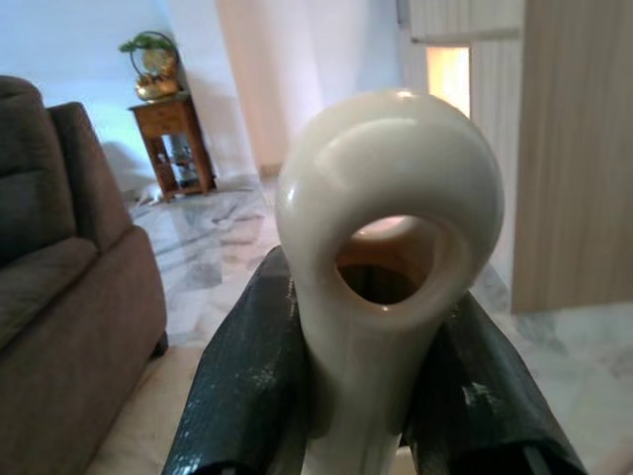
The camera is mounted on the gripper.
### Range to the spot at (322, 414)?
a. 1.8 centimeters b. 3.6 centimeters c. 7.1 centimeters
c. 7.1 centimeters

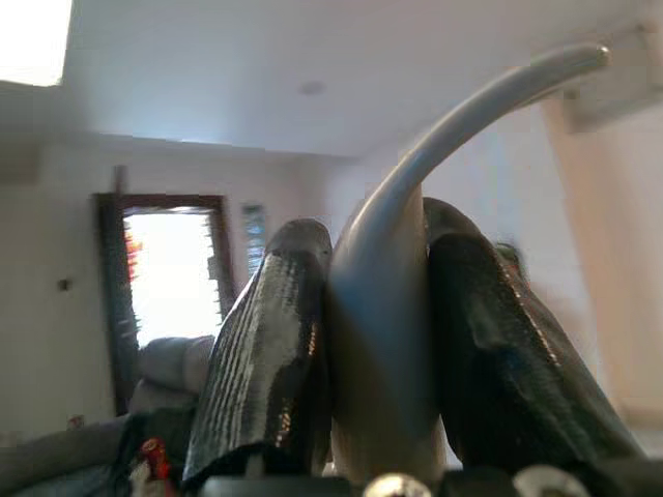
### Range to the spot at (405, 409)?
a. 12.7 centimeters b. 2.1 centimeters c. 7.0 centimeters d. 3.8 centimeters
c. 7.0 centimeters

